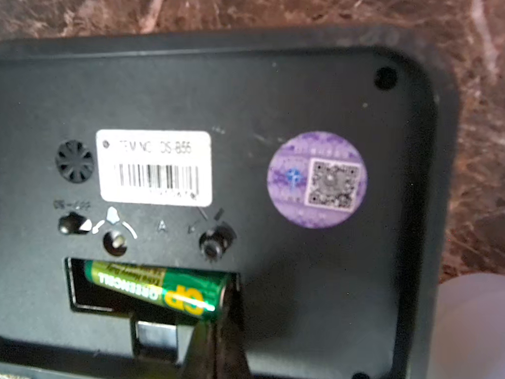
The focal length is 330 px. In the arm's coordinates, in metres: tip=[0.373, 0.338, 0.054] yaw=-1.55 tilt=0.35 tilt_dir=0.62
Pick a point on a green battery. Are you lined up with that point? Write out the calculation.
Green battery: at (187, 291)
Spot straight below the gripper: (232, 267)
Offset right in the picture ≈ -0.007 m
Offset up in the picture ≈ 0.013 m (as if seen from straight overhead; perspective puts the point's pixel below the landing spot)
Picture right, in the arm's axes = (cos(yaw), sin(yaw)) = (cos(-1.55), sin(-1.55)) = (0.021, -1.000)
Picture up, in the arm's axes = (-sin(yaw), cos(yaw)) = (1.000, 0.021)
Move = offset right * picture right + offset up * picture up = -0.007 * (0.021, -1.000) + 0.013 * (1.000, 0.021) = (0.013, 0.007) m
New position = tip + move = (0.373, 0.338) + (0.013, 0.007) = (0.386, 0.345) m
Length of the move = sqrt(0.013^2 + 0.007^2) = 0.015 m
Lined up (within 0.02 m)? 0.015 < 0.02, so yes
